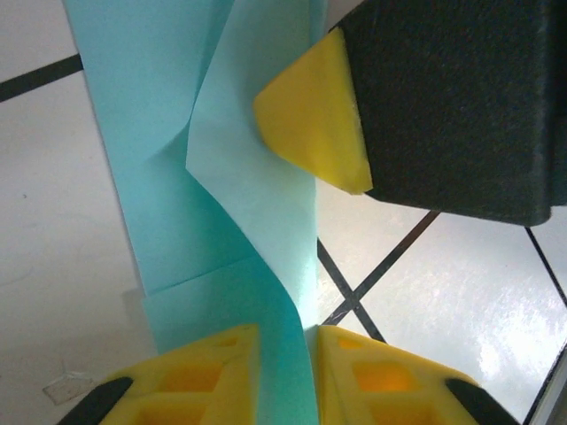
Camera distance of the spot at (15,15)?
(A) 8.3 centimetres
(B) 5.1 centimetres
Answer:
A
From the camera's point of view, is the spot at (418,326) or the spot at (67,400) farther away?
(A) the spot at (67,400)
(B) the spot at (418,326)
Answer:
B
Guess how far the spot at (196,197) is from the lens.
(A) 20.4 centimetres
(B) 9.7 centimetres
Answer:
B
